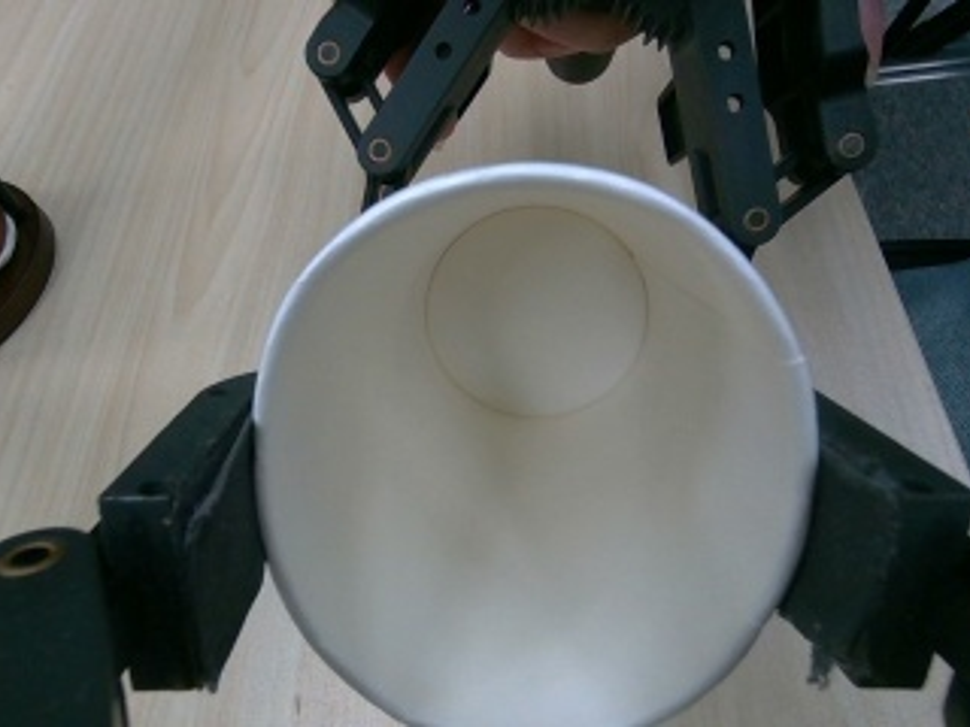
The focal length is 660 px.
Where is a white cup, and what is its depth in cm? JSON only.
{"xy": [538, 410], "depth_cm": 15.3}
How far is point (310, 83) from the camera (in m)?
0.318
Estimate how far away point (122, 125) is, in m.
0.322
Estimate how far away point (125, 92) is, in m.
0.335
